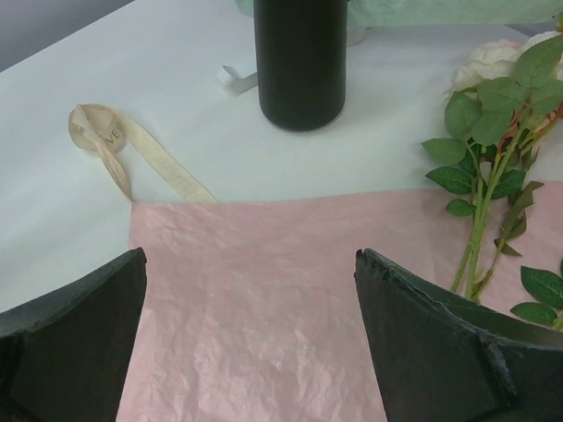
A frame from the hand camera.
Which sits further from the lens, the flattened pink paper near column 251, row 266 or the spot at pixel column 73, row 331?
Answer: The flattened pink paper near column 251, row 266
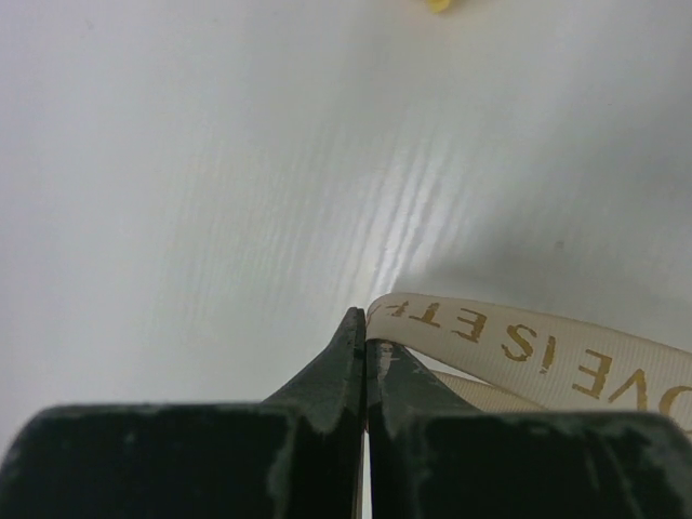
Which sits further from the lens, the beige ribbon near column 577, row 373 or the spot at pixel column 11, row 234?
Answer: The spot at pixel column 11, row 234
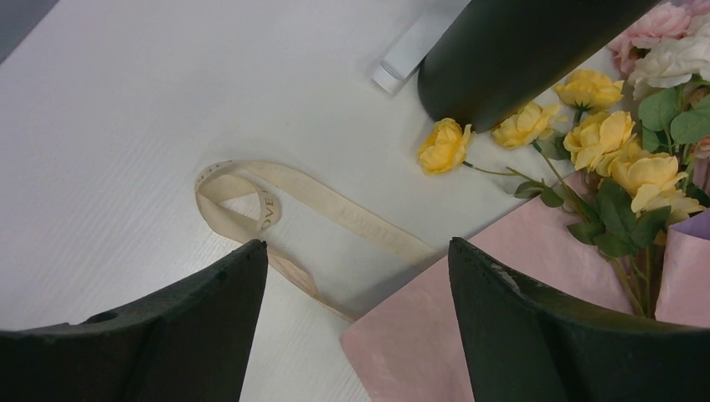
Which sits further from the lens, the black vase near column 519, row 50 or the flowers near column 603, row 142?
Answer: The flowers
